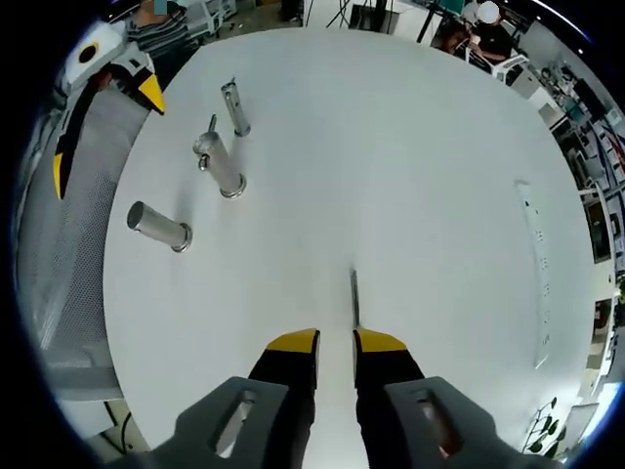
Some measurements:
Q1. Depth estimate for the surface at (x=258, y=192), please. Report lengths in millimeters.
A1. 166

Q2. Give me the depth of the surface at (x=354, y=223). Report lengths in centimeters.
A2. 16.5

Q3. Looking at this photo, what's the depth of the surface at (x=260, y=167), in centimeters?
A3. 17.3

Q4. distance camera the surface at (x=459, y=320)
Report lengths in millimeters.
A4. 150

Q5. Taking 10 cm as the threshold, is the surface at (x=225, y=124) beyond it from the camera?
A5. Yes

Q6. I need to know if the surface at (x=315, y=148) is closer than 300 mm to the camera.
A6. Yes

